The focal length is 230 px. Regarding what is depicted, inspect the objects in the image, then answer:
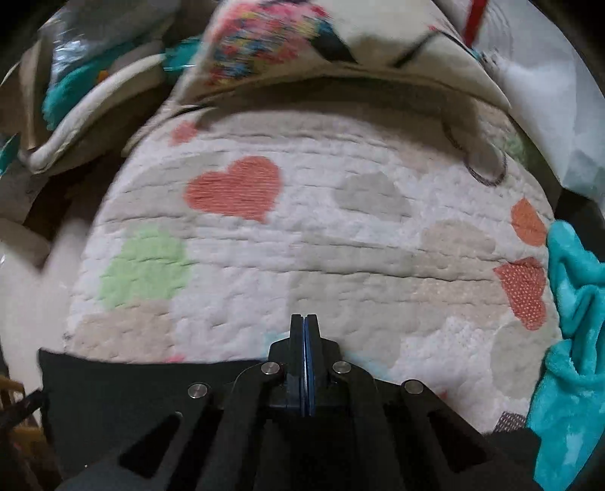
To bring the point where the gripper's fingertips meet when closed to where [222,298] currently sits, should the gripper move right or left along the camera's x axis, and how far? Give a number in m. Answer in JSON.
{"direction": "left", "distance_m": 0.055}

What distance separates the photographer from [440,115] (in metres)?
0.22

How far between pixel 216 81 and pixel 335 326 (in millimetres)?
248

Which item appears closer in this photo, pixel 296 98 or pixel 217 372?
pixel 217 372

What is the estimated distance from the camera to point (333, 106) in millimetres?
214

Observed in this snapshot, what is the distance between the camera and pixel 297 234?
0.18 metres

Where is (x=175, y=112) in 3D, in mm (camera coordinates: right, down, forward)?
(-173, -207, 242)

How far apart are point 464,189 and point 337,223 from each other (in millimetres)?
157

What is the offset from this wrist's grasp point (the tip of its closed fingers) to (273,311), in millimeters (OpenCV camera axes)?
(-19, -2, 25)

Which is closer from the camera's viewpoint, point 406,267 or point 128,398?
point 128,398

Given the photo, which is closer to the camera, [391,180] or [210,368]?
[210,368]

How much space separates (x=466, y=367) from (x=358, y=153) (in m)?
0.22

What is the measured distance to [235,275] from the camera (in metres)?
0.16

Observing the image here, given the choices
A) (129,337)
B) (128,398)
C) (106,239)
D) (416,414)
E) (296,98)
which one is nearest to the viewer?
(416,414)

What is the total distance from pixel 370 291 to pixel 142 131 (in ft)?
1.19

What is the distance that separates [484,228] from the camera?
0.582ft

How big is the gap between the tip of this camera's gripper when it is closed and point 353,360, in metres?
0.05

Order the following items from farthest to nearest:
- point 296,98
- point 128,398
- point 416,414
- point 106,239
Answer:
point 296,98, point 106,239, point 128,398, point 416,414

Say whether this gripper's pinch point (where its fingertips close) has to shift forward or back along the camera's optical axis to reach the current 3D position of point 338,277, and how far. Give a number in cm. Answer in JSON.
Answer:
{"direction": "forward", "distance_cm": 3.4}

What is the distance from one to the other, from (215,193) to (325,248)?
0.351 feet

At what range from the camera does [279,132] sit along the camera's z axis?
0.21 m

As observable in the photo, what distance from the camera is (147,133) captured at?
0.24 meters

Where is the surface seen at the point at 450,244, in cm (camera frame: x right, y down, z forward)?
(13.2, -1.4, 17.1)

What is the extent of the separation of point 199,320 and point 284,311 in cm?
6.0

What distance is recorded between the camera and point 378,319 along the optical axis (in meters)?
0.15

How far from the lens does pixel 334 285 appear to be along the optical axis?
161mm

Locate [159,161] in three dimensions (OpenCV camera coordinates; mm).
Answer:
(-158, -111, 211)
